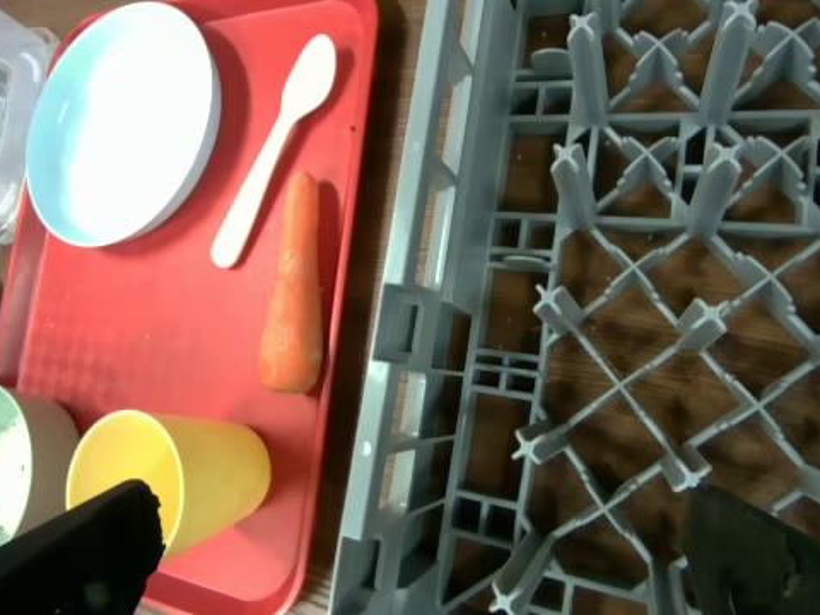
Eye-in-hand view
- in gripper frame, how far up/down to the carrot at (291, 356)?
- Down: 77 millimetres.
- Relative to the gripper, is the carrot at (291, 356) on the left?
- Yep.
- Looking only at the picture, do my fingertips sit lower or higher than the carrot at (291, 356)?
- Lower.
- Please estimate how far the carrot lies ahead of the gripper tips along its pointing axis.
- 187 millimetres.
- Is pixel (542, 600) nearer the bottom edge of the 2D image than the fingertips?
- Yep.
